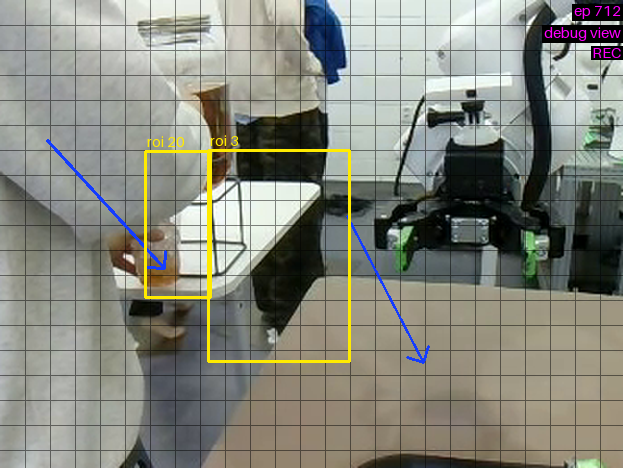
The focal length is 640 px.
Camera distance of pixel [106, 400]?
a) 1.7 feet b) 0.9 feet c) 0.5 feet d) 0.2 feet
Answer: a
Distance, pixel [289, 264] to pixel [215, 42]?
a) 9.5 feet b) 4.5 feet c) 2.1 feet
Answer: b
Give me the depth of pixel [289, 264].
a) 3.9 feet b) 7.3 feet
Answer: b
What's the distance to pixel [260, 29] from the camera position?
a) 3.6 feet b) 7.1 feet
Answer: b
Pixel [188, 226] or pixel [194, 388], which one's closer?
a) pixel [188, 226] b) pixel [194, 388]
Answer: a
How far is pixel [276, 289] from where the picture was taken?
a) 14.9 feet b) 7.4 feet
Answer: b
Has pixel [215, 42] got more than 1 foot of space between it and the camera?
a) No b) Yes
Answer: b
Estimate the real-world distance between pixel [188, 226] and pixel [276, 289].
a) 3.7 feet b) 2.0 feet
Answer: a
